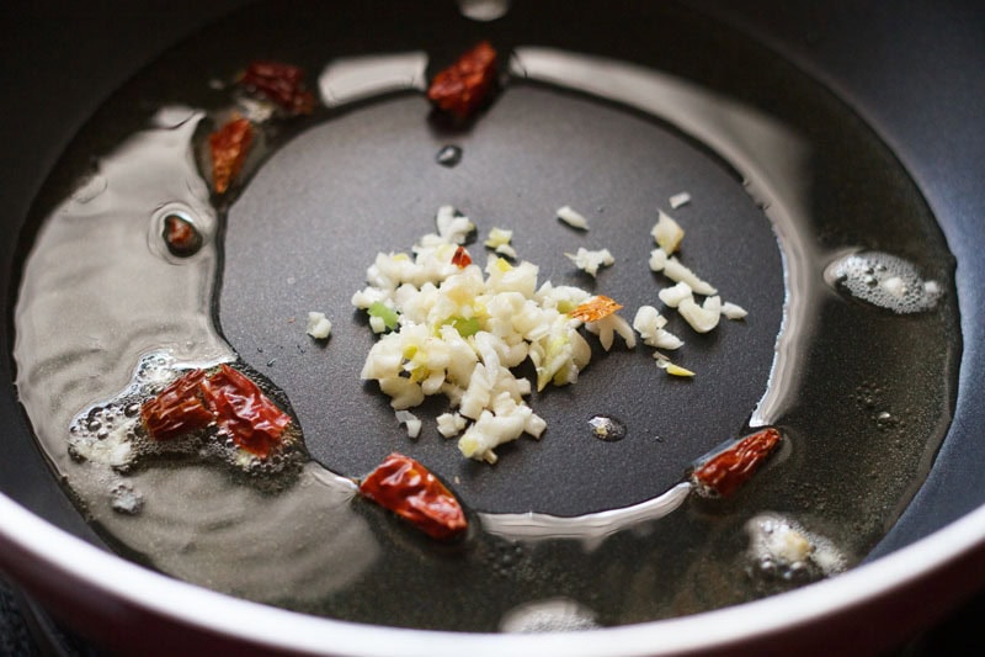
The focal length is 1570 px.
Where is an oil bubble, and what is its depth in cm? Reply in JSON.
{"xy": [883, 282], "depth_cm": 32.3}
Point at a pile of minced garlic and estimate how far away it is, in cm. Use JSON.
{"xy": [489, 332], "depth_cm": 30.3}
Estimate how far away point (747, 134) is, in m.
0.350
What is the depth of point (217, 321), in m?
0.312
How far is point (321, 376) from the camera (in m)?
0.305
